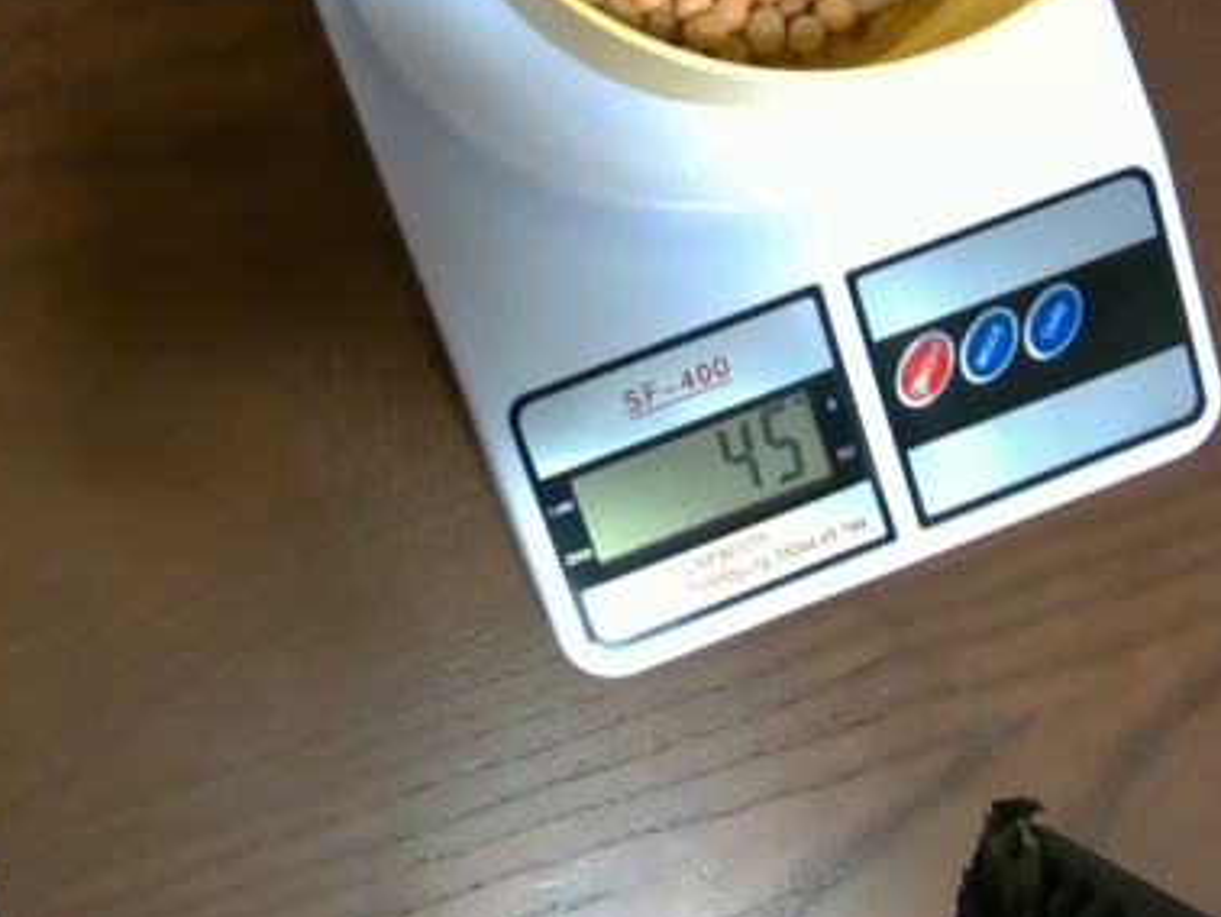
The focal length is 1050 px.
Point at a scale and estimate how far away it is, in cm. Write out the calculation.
Position in the image: (408, 153)
Opposite edges: (435, 315), (1133, 52)
Size in the image = sqrt((1133 - 435)**2 + (315 - 52)**2) = 746 px
Physical size ~ 15.2 cm
Depth = focal length * physical size / size in the image = 1050 * 15.2 / 746 = 21.4 cm
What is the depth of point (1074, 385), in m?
0.217
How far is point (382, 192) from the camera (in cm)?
22.6
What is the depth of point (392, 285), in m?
0.227
